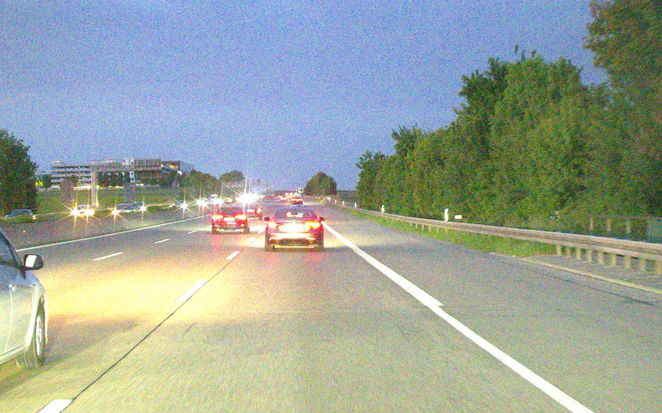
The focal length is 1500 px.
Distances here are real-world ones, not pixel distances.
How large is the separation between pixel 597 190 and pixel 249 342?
4085 centimetres

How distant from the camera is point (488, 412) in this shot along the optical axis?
431 inches

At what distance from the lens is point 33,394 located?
39.0 feet

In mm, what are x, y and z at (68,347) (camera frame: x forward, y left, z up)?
(15718, 2759, -1475)

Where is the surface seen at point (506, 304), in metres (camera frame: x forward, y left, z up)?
(22.58, -2.65, -1.47)

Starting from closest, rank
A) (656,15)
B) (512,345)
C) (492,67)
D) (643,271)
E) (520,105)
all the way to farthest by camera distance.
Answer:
(512,345) → (643,271) → (656,15) → (520,105) → (492,67)

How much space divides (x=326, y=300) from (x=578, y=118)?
34.5 m

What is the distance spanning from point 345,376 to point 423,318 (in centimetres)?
658

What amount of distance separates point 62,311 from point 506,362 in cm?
824

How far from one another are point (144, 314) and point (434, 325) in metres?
3.99

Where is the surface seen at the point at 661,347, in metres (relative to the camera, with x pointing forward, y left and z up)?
(15.86, -3.50, -1.48)

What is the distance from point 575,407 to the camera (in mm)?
11162

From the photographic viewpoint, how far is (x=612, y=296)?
80.1 feet

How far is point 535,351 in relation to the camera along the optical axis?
15306mm

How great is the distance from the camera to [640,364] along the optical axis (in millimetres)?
14167

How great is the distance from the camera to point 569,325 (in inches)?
731

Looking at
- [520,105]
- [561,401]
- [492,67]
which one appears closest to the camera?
[561,401]

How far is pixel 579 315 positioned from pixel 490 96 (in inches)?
2230

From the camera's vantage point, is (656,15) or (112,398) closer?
(112,398)

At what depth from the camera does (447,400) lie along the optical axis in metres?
11.6

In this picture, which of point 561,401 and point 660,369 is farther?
point 660,369

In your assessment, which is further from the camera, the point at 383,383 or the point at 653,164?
the point at 653,164

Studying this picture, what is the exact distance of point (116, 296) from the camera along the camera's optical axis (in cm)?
2421
